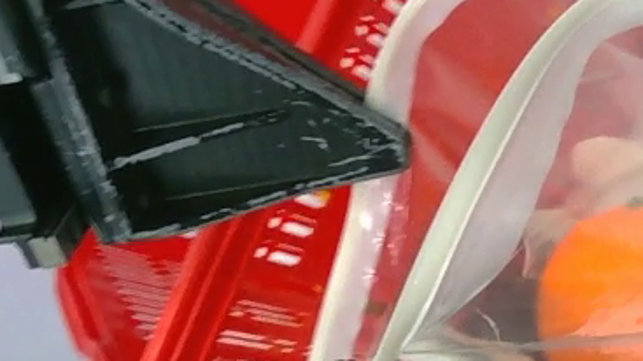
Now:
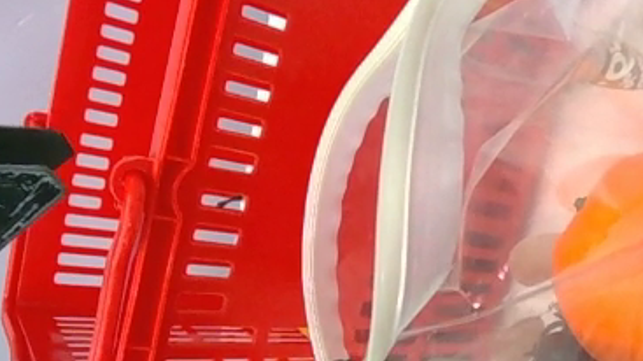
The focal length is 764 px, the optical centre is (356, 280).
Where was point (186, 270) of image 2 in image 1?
[278, 223]
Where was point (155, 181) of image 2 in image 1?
hidden
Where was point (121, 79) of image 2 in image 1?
hidden
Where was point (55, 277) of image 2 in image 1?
hidden
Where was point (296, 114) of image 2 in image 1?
hidden
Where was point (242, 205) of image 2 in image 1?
hidden
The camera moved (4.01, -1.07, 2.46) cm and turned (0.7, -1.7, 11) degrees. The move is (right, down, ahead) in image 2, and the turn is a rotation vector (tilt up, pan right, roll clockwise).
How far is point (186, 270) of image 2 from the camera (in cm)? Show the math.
Match in image 1: (278, 223)
Lens distortion: small
Without the rotation = (278, 223) rotated by (-0.7, 1.7, -11) degrees = (292, 246)
Disparity in x = 292 − 186 = 106 px
Pixels from centre = 292 − 356 = -64 px
Depth = (focal length × move right − pixels from centre × move ahead) ÷ disparity = (764 × 4.01 − (-64) × 2.46) ÷ 106 = (3063.64 − (-157.44)) ÷ 106 = 3221.08 ÷ 106 = 30.4 cm
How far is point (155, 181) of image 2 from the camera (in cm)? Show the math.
Match in image 1: hidden, so can't triangulate
Depth by eye ≈ 28.7 cm
